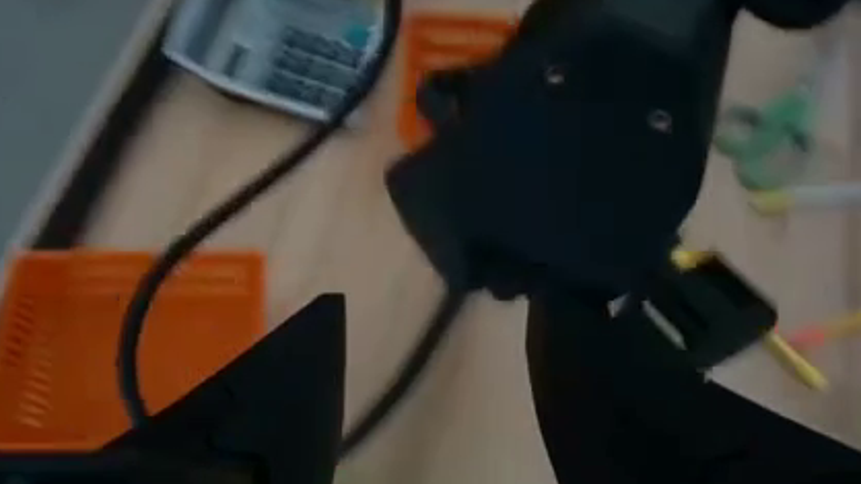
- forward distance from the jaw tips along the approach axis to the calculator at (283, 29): 17.1 in.
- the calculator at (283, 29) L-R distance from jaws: 3.6 in left.
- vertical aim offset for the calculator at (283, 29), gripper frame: 0.6 in up.
